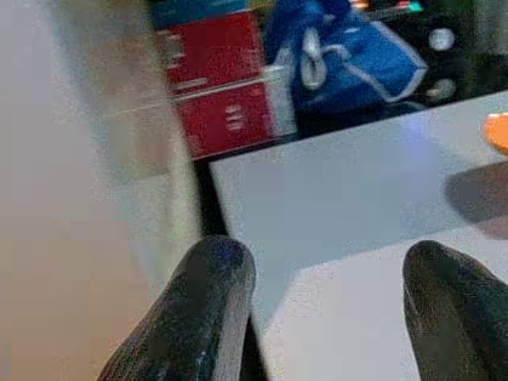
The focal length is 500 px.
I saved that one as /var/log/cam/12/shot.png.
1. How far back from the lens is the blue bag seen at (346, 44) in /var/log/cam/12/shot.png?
About 886mm.
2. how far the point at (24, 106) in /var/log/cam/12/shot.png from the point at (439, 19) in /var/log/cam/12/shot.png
About 1065mm.
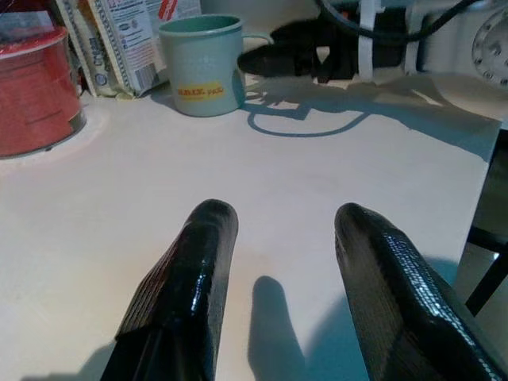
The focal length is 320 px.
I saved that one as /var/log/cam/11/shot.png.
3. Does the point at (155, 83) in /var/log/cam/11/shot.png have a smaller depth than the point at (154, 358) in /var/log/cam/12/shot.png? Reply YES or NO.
NO.
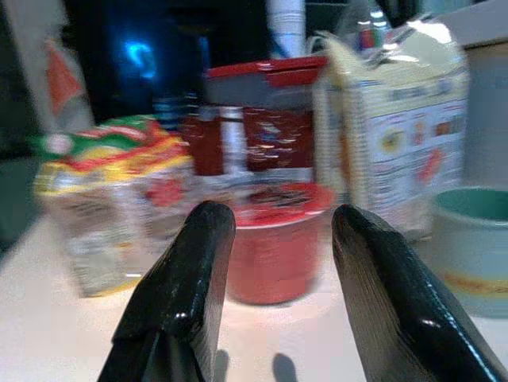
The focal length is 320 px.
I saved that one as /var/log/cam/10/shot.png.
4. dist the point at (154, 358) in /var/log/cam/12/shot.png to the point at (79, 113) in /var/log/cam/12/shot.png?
About 160mm.
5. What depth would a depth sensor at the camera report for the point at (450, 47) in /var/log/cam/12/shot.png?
About 1093mm.
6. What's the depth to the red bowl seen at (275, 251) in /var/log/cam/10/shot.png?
About 263mm.
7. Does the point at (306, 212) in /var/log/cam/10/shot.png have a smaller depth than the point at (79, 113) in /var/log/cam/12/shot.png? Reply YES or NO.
NO.
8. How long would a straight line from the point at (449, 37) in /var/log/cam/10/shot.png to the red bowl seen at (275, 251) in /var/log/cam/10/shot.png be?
About 293mm.
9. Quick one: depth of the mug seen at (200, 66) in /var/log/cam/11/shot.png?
About 295mm.
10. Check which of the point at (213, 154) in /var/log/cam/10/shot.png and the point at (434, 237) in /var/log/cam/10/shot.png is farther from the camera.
The point at (213, 154) in /var/log/cam/10/shot.png.
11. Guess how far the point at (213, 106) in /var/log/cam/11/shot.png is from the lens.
About 321mm.
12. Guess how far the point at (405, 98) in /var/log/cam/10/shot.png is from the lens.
About 301mm.
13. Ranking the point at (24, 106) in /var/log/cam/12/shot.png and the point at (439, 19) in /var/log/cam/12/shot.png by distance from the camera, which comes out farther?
The point at (439, 19) in /var/log/cam/12/shot.png.
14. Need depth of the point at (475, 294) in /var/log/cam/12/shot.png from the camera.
About 71mm.
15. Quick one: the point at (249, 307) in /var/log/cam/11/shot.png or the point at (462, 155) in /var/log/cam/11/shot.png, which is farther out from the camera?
The point at (462, 155) in /var/log/cam/11/shot.png.
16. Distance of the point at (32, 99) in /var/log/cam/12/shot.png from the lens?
About 201mm.
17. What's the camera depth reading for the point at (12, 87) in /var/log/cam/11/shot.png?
About 255mm.
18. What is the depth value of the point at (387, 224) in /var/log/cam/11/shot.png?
About 80mm.
